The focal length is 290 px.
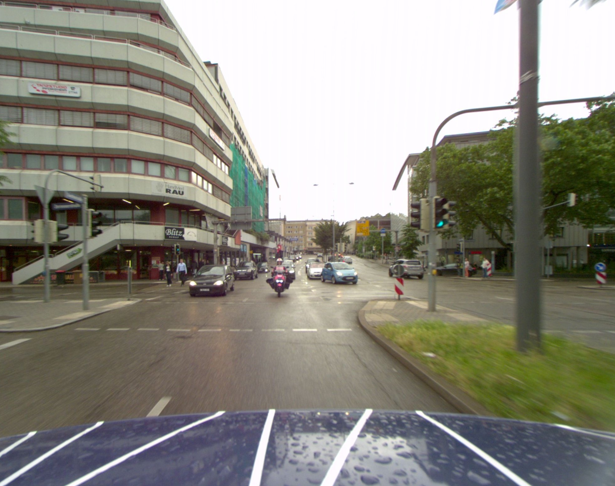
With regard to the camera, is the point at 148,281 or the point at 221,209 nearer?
the point at 148,281

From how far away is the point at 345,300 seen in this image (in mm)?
11972

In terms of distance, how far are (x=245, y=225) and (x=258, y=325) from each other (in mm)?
21269

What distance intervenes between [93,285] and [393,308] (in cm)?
2114

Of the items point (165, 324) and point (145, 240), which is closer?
point (165, 324)

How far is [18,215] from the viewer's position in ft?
63.3

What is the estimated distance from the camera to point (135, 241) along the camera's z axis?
69.8 feet

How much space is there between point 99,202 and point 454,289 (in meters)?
26.3

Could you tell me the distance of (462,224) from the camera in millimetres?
40381

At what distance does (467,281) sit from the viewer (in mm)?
23042

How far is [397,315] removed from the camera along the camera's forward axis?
8.31m

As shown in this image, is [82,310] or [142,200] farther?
[142,200]

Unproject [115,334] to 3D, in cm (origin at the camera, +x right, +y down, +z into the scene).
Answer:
(-452, 212, 603)

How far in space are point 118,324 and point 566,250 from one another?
2464 inches

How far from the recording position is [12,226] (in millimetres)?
18721

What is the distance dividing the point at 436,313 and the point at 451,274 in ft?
84.3

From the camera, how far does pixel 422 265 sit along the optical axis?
79.4ft

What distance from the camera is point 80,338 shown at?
567 cm

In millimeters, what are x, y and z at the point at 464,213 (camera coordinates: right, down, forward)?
(17011, -3088, 34798)

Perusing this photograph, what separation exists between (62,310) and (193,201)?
17.2 meters

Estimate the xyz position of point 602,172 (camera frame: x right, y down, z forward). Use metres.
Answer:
(20.95, -4.94, 24.17)

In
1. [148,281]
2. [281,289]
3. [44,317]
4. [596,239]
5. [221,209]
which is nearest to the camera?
[44,317]

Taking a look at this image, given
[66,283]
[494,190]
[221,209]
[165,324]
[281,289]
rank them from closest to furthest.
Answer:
[165,324], [281,289], [66,283], [494,190], [221,209]
